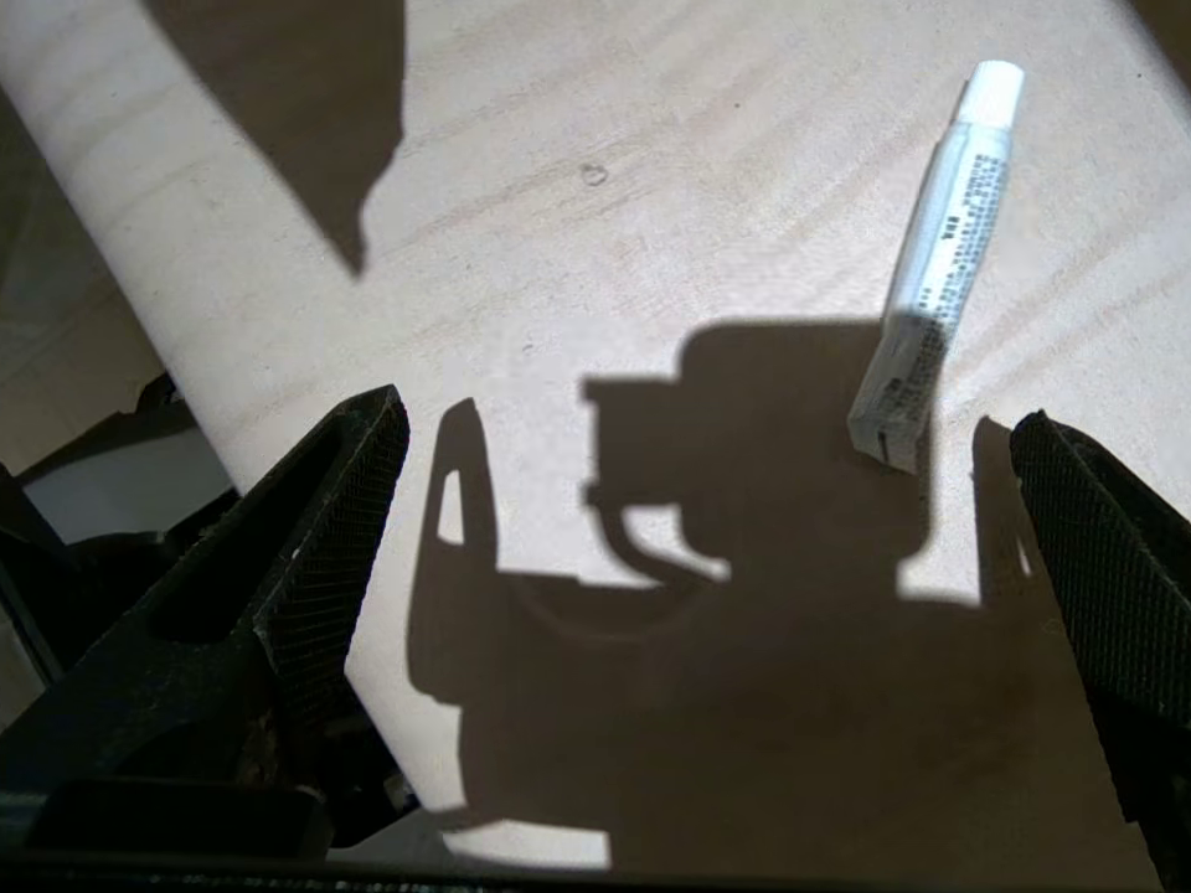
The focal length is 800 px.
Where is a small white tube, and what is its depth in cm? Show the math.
Pixel: (958, 202)
Edges: (876, 458), (1003, 62)
Size in pixels = sqrt((1003 - 876)**2 + (458 - 62)**2) = 416 px
Actual size ~ 7.3 cm
Depth = focal length * actual size / size in pixels = 800 * 7.3 / 416 = 14.0 cm
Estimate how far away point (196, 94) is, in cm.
16.5
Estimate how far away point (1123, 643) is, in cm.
9.0
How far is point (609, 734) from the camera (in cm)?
15.8
